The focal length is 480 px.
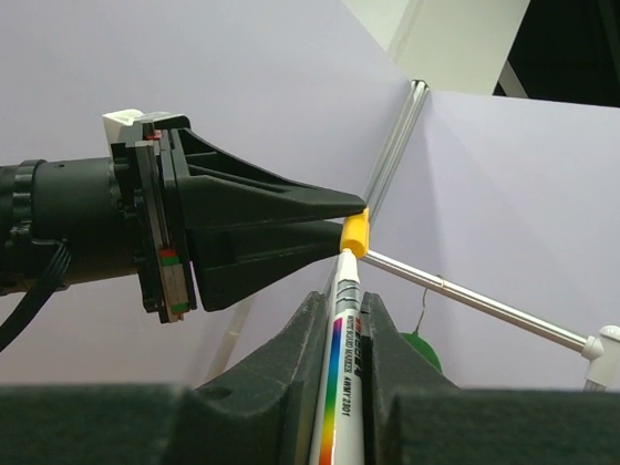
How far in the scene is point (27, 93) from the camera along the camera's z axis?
553 mm

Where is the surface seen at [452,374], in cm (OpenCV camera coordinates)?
(24.0, 23.9, 77.2)

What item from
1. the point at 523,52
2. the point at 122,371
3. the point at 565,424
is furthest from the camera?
the point at 523,52

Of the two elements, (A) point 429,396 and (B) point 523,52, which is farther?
(B) point 523,52

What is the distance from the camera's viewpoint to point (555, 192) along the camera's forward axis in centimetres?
75.8

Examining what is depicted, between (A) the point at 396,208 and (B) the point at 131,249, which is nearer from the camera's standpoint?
(B) the point at 131,249

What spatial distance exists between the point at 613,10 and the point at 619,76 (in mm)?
483

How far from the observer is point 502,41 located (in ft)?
5.545

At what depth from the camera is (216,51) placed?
69.2cm

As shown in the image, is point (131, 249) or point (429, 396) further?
point (131, 249)

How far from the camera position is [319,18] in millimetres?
803

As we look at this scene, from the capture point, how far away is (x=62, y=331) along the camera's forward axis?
2.091 ft

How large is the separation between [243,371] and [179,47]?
64.7 cm

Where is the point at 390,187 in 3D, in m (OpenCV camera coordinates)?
(0.171, -0.094, 0.994)

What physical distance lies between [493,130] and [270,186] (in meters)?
0.765

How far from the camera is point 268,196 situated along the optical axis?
0.203 meters

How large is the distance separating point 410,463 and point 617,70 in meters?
3.167

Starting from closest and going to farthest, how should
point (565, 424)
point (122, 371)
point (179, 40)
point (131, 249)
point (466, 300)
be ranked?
point (565, 424), point (131, 249), point (466, 300), point (179, 40), point (122, 371)

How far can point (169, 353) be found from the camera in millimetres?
750

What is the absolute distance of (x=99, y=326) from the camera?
668mm

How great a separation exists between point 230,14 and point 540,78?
288.0 centimetres

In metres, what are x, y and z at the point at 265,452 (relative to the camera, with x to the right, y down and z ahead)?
(-0.005, 0.026, 0.057)

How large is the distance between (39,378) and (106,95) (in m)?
0.361
